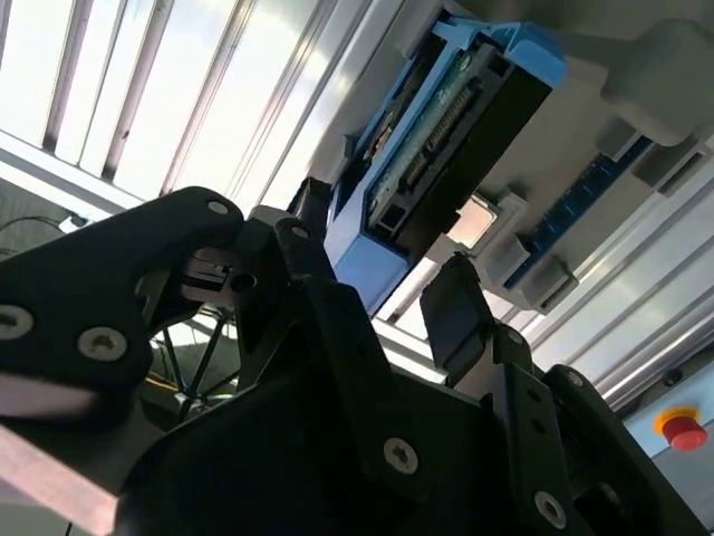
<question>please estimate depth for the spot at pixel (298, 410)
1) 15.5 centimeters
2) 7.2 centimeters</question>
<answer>2)</answer>
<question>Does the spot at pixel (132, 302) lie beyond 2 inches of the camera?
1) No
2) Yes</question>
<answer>2)</answer>
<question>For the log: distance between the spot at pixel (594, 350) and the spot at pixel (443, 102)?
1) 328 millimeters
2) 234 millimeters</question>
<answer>1)</answer>
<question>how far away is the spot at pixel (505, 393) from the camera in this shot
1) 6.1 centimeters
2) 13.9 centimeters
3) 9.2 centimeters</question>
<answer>3)</answer>
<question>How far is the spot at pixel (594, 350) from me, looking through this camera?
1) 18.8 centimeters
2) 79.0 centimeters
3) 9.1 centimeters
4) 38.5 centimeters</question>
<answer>4)</answer>
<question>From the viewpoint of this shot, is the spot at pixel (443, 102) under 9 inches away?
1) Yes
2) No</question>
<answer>1)</answer>
